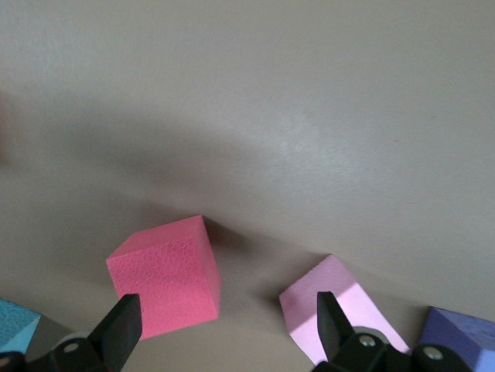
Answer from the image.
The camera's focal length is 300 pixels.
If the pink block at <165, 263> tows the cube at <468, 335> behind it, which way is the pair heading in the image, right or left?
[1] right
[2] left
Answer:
[2] left
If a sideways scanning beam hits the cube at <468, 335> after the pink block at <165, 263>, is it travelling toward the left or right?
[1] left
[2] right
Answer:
[2] right
